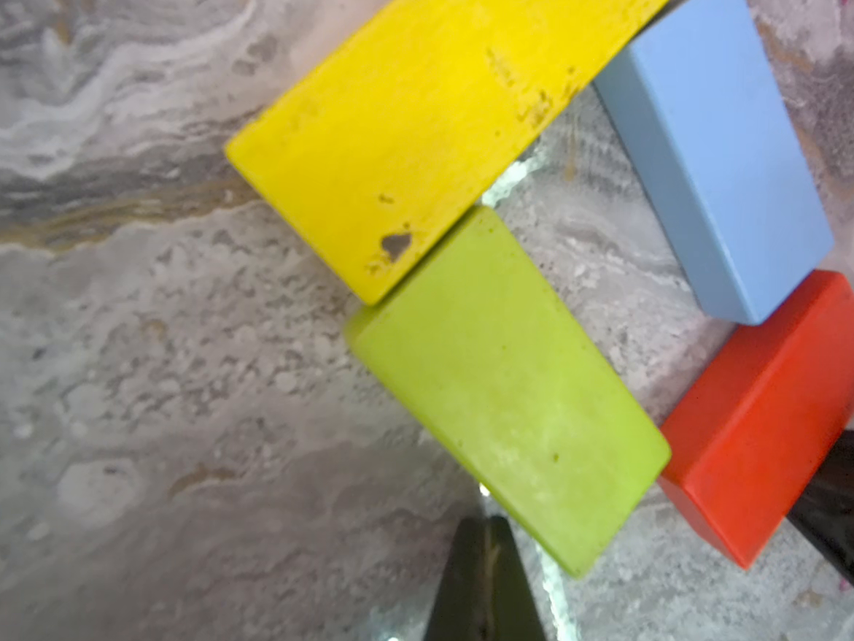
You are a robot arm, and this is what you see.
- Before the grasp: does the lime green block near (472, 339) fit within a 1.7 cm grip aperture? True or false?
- False
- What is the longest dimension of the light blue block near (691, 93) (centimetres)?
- 5.9 cm
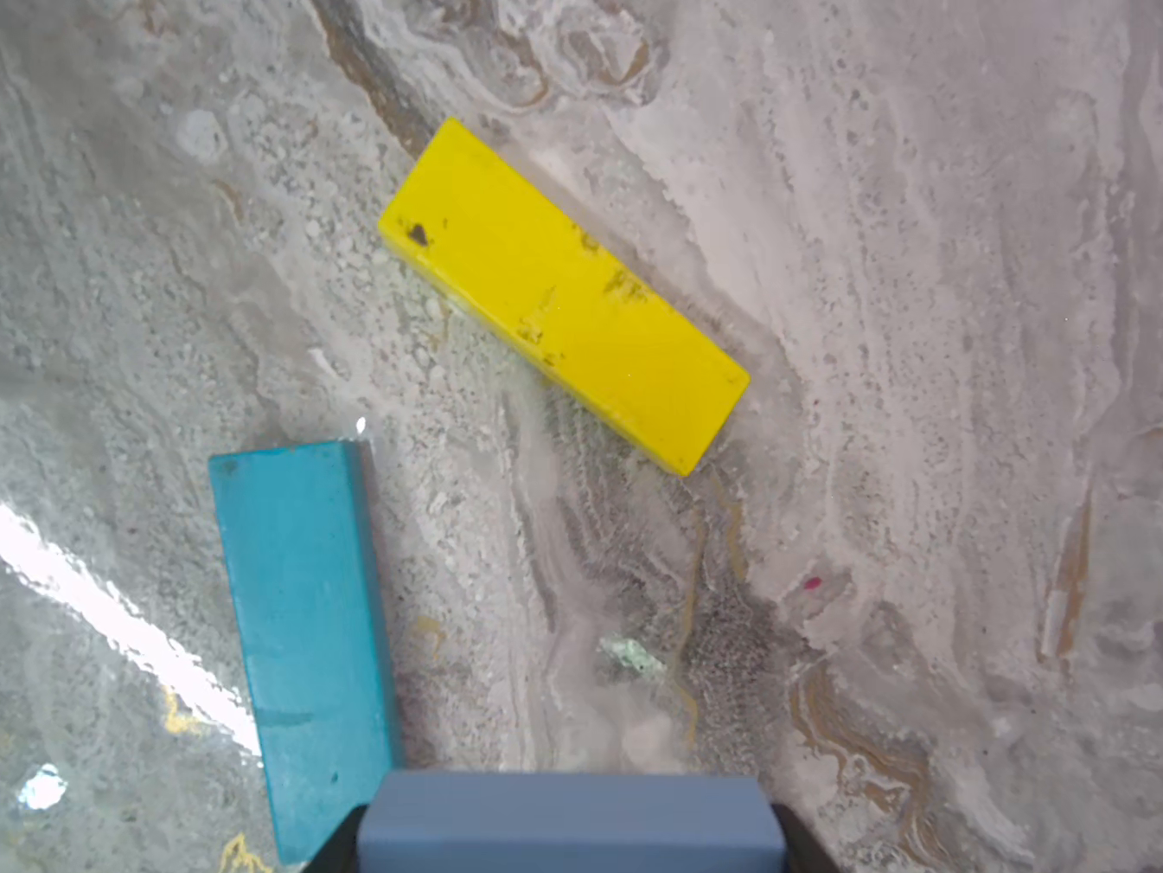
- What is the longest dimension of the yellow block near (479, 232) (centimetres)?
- 8.8 cm
